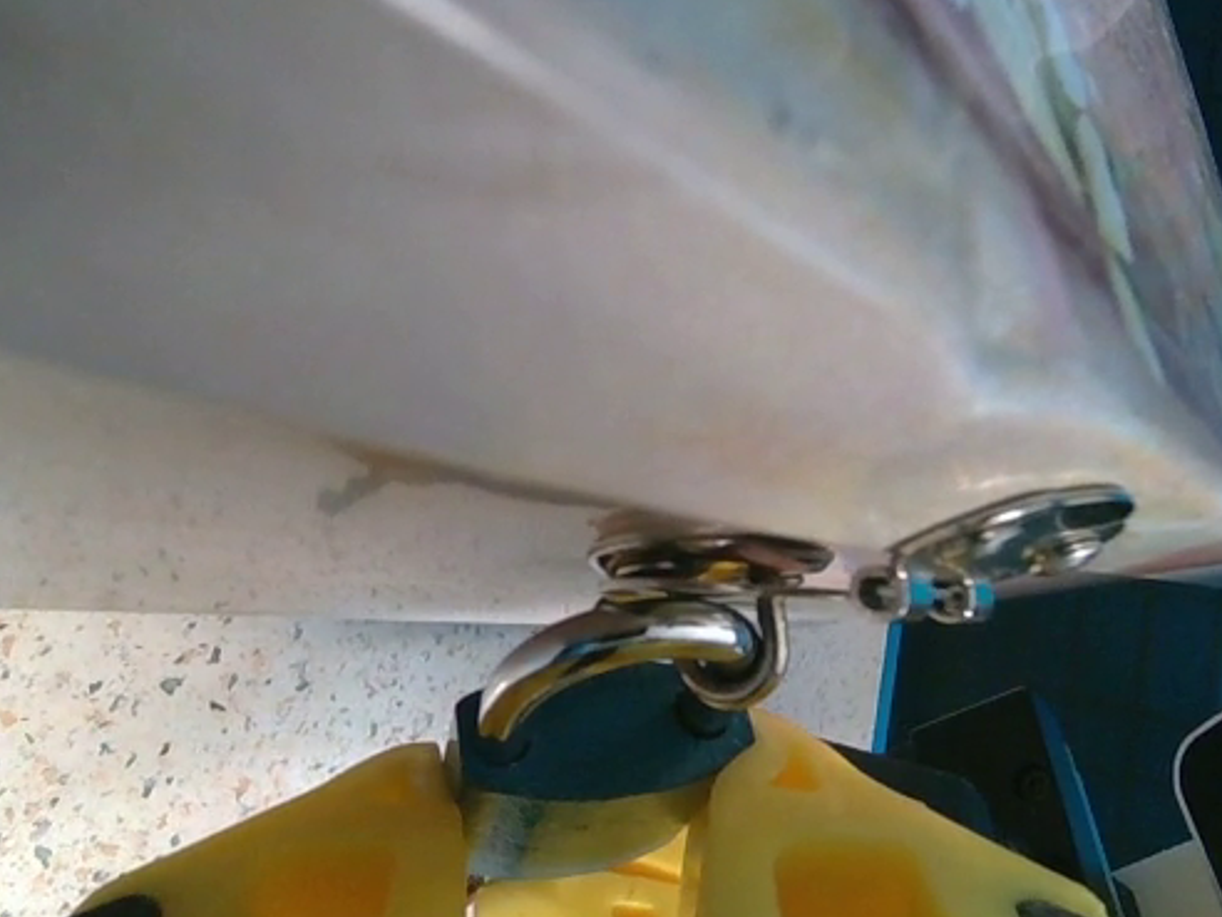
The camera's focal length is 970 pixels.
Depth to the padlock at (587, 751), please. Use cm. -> 7.9
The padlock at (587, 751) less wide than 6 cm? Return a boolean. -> True
